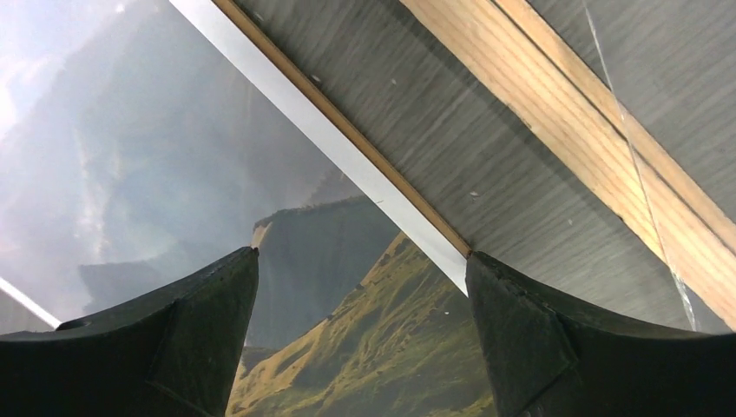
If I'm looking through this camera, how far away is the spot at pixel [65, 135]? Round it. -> 7 inches
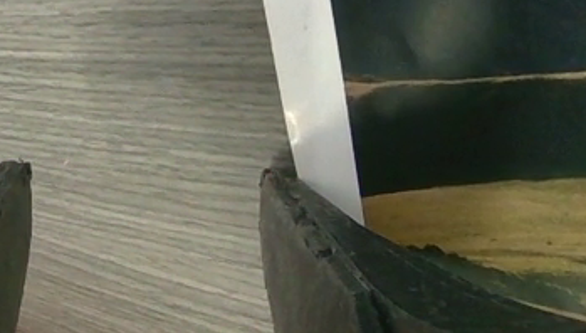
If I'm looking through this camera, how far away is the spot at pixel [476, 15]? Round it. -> 5 inches
